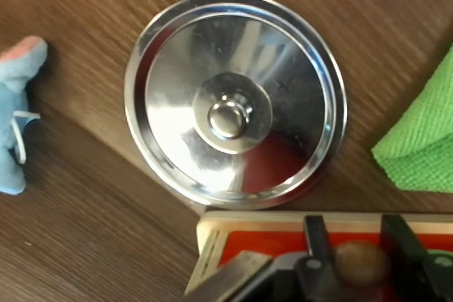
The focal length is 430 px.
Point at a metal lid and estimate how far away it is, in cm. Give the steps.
Pixel: (236, 93)
Endpoints: (125, 100), (345, 100)
Span in the image = 345 − 125 = 220 px
True span ≈ 9.9 cm
Depth = focal length × true span ÷ span in the image = 430 × 9.9 ÷ 220 = 19.4 cm
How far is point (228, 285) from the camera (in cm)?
11.5
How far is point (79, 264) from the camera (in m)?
0.251
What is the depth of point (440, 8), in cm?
16.7
